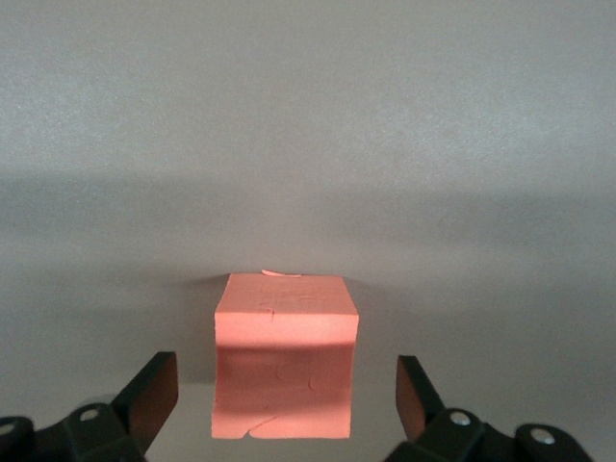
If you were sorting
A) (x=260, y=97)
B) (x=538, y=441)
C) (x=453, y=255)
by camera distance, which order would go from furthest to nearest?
(x=453, y=255) > (x=260, y=97) > (x=538, y=441)

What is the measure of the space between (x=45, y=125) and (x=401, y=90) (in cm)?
18.4

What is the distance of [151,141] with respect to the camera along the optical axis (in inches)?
7.56

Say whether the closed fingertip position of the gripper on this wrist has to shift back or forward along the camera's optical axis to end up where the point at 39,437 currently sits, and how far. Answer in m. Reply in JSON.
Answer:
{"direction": "back", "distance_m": 0.060}

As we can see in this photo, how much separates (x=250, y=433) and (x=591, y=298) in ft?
0.706

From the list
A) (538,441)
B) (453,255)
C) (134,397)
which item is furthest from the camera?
(453,255)

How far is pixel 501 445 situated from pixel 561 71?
19.7 cm

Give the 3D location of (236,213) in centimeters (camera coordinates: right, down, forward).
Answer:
(-4.0, -1.2, 20.1)

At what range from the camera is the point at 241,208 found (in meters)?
0.201

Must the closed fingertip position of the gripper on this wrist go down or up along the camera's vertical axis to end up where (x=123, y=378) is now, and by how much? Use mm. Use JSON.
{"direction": "down", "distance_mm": 20}

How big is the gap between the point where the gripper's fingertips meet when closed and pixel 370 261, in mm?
80

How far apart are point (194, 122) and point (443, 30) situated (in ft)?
0.453

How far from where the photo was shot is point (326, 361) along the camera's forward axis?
15.6 centimetres

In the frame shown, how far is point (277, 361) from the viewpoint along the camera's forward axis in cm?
15.5

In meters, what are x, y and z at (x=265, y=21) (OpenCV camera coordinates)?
(-0.023, -0.107, 0.186)

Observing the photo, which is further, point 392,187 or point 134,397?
point 392,187

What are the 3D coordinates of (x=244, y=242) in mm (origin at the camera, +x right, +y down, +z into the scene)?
(-36, 4, 204)

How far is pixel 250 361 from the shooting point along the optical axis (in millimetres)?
154

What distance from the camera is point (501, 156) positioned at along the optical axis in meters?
0.207

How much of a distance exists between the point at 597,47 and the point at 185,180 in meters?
0.233

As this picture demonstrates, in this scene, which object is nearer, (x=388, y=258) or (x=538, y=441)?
(x=538, y=441)

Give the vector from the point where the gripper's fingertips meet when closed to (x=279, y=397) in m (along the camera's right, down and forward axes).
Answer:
(-0.003, 0.007, -0.007)

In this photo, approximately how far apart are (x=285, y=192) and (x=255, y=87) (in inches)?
2.20

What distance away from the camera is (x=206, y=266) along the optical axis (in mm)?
205

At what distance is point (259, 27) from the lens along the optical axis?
7.33 inches

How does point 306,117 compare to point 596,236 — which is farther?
point 596,236

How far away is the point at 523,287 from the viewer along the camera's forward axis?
0.729 ft
